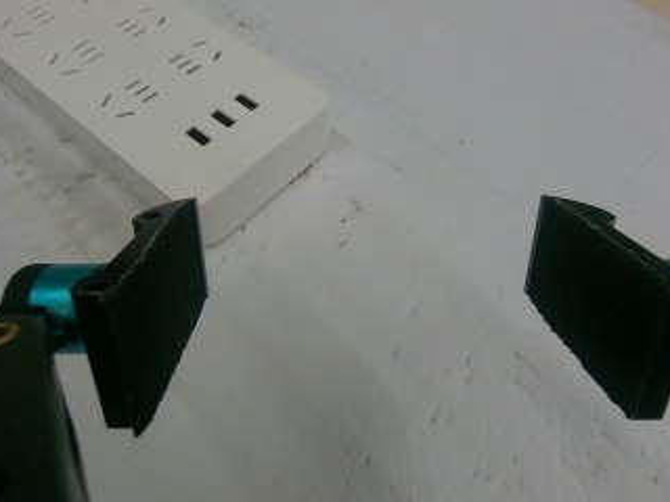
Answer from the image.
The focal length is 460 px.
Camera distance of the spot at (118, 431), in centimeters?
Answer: 15.9 cm
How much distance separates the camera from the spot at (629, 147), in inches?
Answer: 9.4 in
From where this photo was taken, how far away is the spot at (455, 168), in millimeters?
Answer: 226 mm
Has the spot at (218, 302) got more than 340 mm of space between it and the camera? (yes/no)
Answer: no
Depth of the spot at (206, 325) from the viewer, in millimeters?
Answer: 180 mm
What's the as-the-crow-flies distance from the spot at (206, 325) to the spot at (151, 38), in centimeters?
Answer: 14.7 cm
